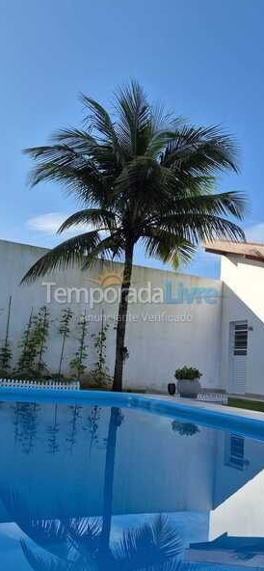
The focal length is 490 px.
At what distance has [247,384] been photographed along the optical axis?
1430cm

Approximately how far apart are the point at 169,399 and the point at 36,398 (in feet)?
9.25

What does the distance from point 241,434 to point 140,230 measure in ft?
17.3

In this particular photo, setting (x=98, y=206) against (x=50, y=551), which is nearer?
(x=50, y=551)

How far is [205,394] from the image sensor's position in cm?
1282

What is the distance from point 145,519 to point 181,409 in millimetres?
6030

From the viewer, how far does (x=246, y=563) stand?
253 cm

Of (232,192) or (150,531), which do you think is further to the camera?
(232,192)

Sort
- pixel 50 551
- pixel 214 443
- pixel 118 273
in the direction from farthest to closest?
1. pixel 118 273
2. pixel 214 443
3. pixel 50 551

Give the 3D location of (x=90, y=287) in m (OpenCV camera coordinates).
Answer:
(-1.17, 0.07, 13.75)

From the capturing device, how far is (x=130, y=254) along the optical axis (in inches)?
435

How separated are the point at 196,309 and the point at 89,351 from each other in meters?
3.90

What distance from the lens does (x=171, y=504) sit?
358 cm

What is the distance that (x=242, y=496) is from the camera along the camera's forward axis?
3.99 metres

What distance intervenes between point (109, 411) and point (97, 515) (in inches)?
241

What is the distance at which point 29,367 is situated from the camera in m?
12.1

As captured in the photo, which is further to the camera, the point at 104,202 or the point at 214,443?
the point at 104,202

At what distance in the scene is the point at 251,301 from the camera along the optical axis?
1428cm

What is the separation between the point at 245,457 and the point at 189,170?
280 inches

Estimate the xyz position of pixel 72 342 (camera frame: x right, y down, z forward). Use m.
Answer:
(-1.60, 1.55, 13.23)

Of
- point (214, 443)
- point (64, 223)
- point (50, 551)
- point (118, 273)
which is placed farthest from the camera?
point (118, 273)

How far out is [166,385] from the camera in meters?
14.7

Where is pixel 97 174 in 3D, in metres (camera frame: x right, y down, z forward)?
(-0.76, -2.47, 10.92)
